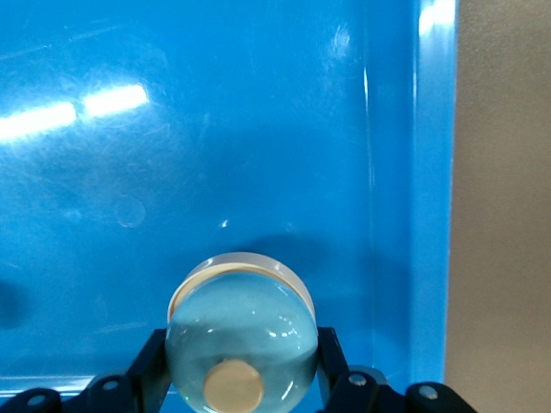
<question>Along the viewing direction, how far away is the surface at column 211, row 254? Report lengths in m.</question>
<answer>0.179 meters</answer>
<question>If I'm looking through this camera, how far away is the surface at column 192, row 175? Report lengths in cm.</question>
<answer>16.9 centimeters</answer>
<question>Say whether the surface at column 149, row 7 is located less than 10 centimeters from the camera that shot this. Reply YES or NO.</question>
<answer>NO</answer>
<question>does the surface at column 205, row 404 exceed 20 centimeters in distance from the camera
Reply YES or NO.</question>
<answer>NO</answer>
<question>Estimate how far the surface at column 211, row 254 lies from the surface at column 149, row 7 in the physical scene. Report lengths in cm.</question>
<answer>11.1 centimeters</answer>
